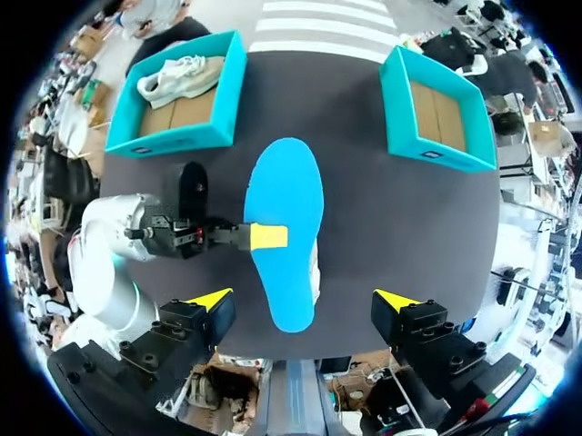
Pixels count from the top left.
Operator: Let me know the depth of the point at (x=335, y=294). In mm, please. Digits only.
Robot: 494
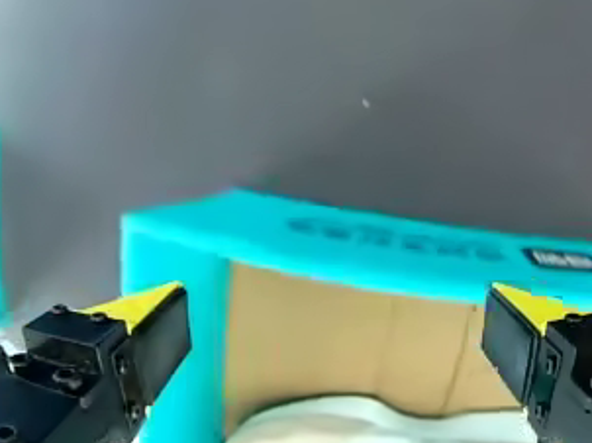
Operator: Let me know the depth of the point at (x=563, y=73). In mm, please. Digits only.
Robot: 257
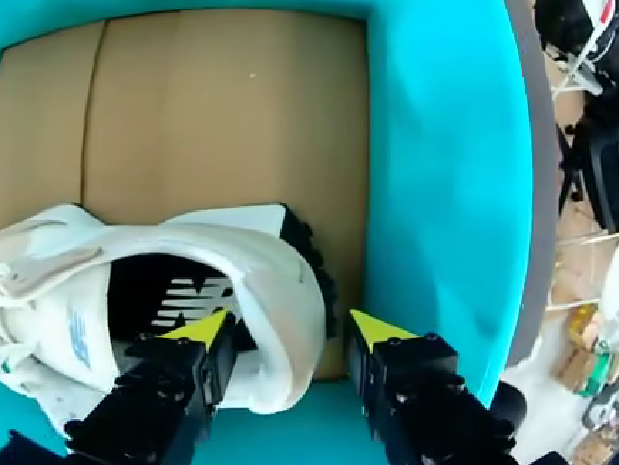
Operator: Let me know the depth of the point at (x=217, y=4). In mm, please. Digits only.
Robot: 165
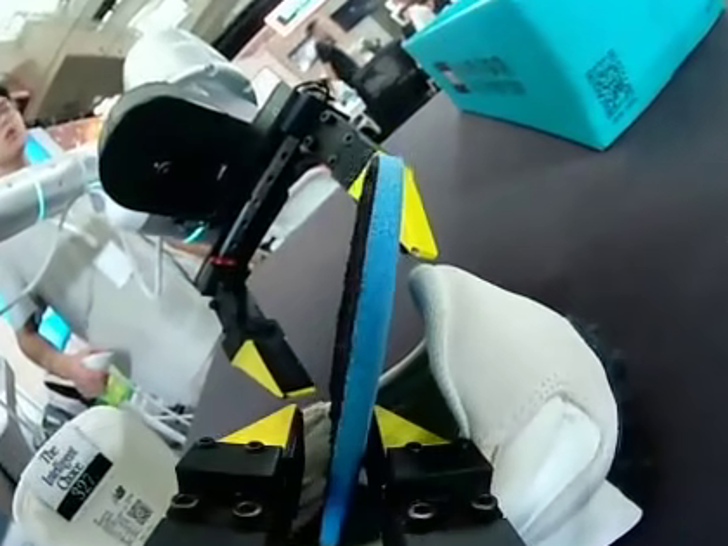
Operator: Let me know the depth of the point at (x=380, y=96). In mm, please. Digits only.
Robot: 1477
